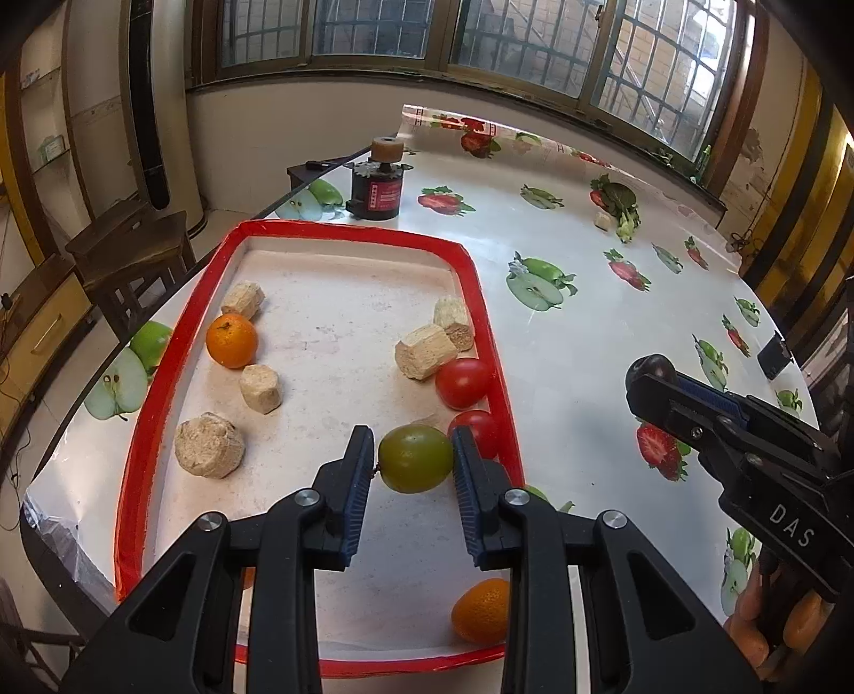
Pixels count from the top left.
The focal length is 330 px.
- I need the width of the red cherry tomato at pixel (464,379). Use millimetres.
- Approximately 35 millimetres.
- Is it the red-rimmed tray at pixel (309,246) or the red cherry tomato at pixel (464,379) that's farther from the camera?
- The red-rimmed tray sits farther back.
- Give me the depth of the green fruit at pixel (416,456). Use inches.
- I'd say 4.2 inches.
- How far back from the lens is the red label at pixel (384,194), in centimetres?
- Approximately 32.5 centimetres.
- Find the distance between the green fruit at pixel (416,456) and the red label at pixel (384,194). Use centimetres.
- They're about 30.0 centimetres apart.
